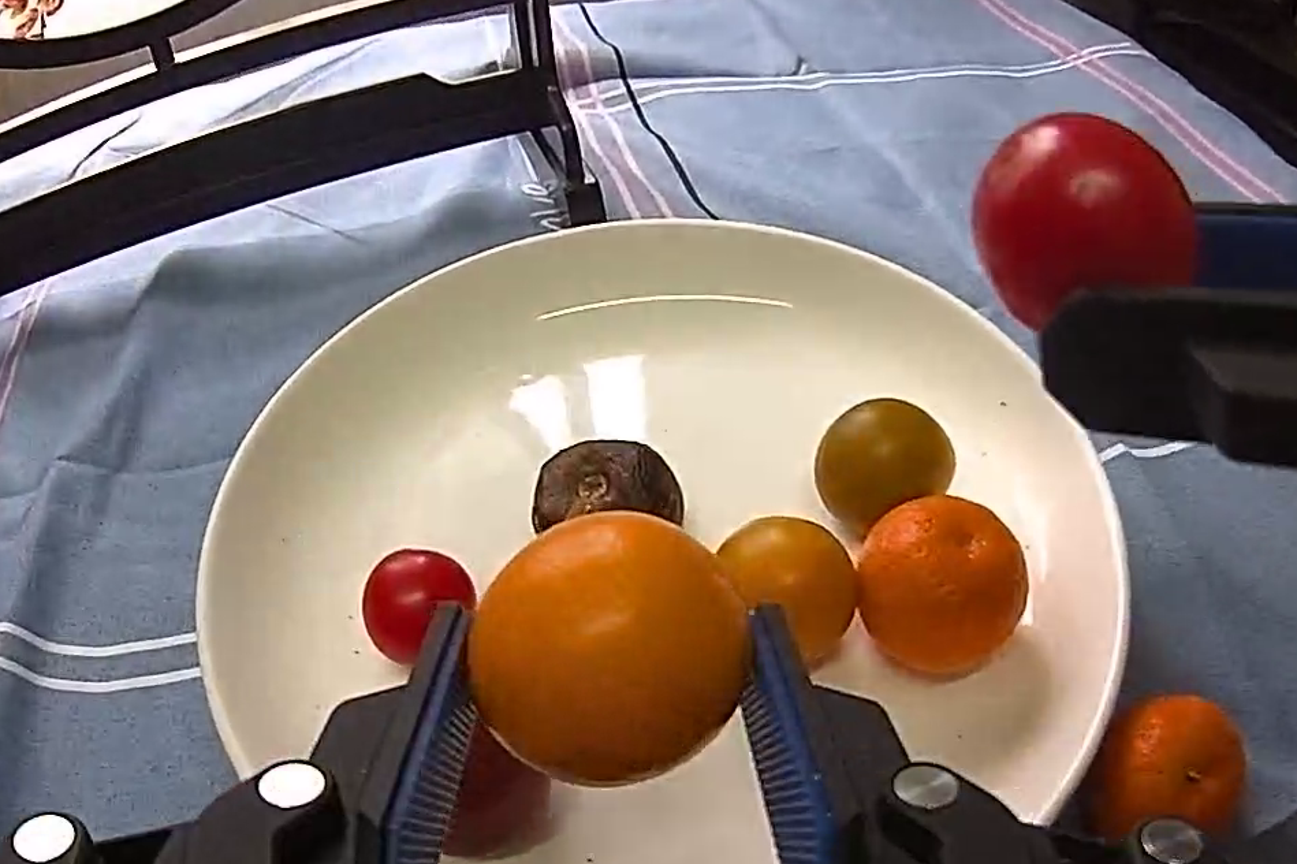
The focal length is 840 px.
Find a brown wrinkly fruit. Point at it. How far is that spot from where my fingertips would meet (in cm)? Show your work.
Where the fingertips would meet: at (604, 640), depth ≈ 13.1 cm
Brown wrinkly fruit: at (606, 480), depth ≈ 22.9 cm
Forward = object depth − fingertip depth = 22.9 − 13.1 = 9.8 cm
Right of the fingertips ≈ 0.0 cm
Down from the fingertips ≈ -1.9 cm
Straight-line distance = √(forward² + right² + down²) = √(9.8² + 0.0² + (-1.9)²) = 10.0 cm
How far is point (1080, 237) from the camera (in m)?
0.09
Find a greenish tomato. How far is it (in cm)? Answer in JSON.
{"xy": [886, 460], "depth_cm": 21.7}
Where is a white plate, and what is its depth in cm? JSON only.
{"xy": [373, 398], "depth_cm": 27.2}
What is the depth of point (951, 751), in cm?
18.6
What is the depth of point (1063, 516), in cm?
21.3
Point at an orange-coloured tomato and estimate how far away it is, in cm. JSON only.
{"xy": [612, 647], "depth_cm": 9.9}
